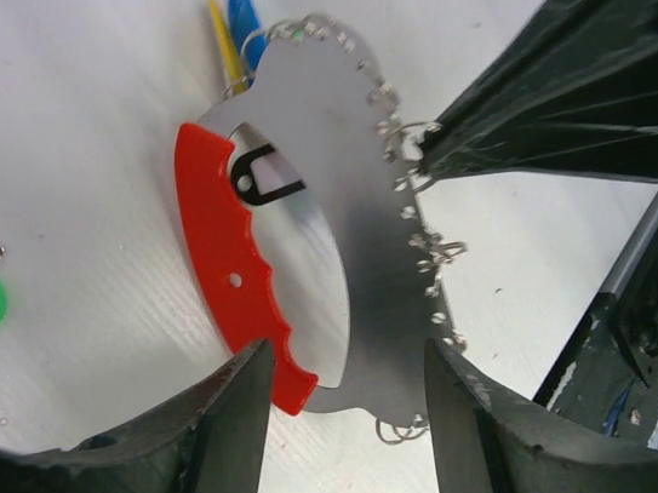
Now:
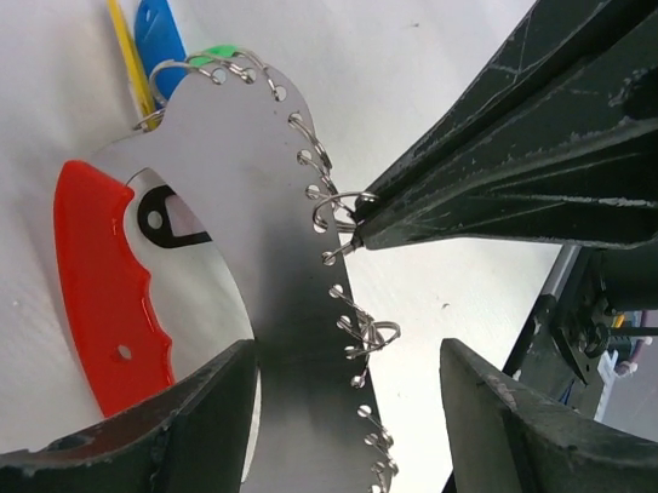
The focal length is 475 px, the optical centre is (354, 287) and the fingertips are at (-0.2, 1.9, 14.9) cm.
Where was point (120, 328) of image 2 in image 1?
[230, 259]
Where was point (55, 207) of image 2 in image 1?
[175, 160]
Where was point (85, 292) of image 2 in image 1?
[198, 230]
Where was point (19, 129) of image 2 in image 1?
[146, 100]
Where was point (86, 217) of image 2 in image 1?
[197, 168]
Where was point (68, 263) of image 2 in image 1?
[187, 205]
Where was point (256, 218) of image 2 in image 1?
[335, 154]
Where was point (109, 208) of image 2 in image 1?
[216, 159]
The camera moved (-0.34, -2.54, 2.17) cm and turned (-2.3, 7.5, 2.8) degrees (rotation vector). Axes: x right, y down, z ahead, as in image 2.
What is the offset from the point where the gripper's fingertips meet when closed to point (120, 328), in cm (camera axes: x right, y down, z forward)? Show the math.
Match in image 1: (230, 259)
Lens distortion: small
With the camera's turn undone = (230, 259) rotated by (2.3, -7.5, -2.8) degrees = (159, 246)
Parallax in y = 246 - 328 = -82 px
Pixels from centre = 246 - 287 = -41 px
Depth = (focal length * move down - pixels from centre * move ahead) / parallax = (475 * (-2.54) - (-41) * 2.17) / (-82) = (-1206.5 - (-88.97)) / (-82) = -1117.53 / (-82) = 13.6 cm
Right of the camera = (x - centre x) * depth / focal length = (120 - 354) * 13.6 / 475 = -6.7 cm
Down from the camera = (y - centre y) * depth / focal length = (328 - 287) * 13.6 / 475 = 1.2 cm
Offset = (right, down, depth) - fingertips = (-6.7, 1.2, 13.6) - (-0.2, 1.9, 14.9) = (-6.5, -0.7, -1.3) cm
Would the fingertips close on that exact spot? no
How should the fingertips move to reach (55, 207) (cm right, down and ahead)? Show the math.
Match in image 1: (175, 160)
Lens distortion: small
With the camera's turn undone = (175, 160) rotated by (2.3, -7.5, -2.8) degrees = (90, 142)
Parallax in y = 142 - 207 = -65 px
Pixels from centre = 142 - 287 = -145 px
Depth = (focal length * move down - pixels from centre * move ahead) / parallax = (475 * (-2.54) - (-145) * 2.17) / (-65) = (-1206.5 - (-314.65)) / (-65) = -891.85 / (-65) = 13.7 cm
Right of the camera = (x - centre x) * depth / focal length = (55 - 354) * 13.7 / 475 = -8.6 cm
Down from the camera = (y - centre y) * depth / focal length = (207 - 287) * 13.7 / 475 = -2.3 cm
Offset = (right, down, depth) - fingertips = (-8.6, -2.3, 13.7) - (-0.2, 1.9, 14.9) = (-8.4, -4.2, -1.2) cm
Would the fingertips close on that exact spot? no
